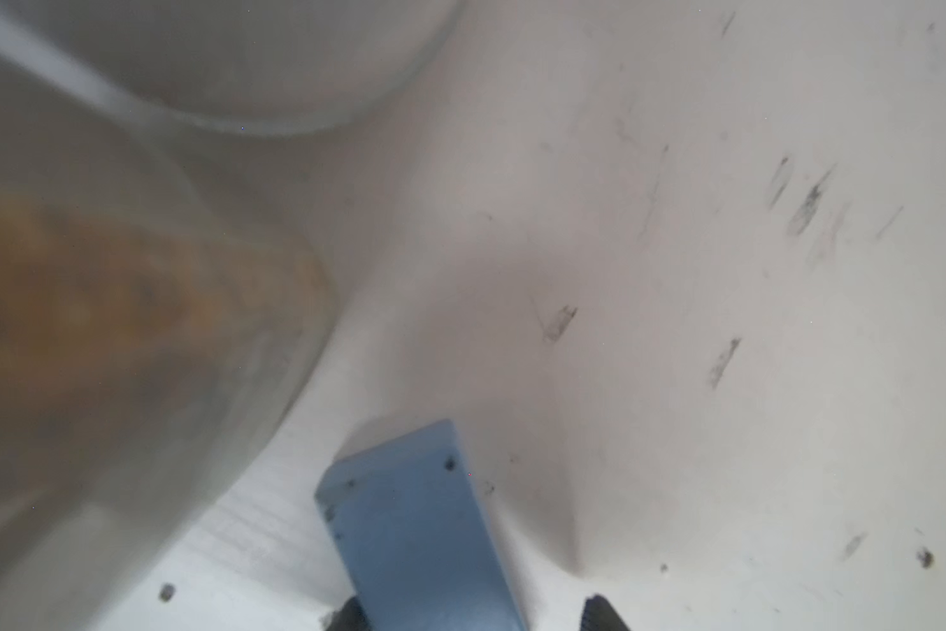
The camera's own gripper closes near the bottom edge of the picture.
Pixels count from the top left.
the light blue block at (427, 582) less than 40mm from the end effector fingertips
yes
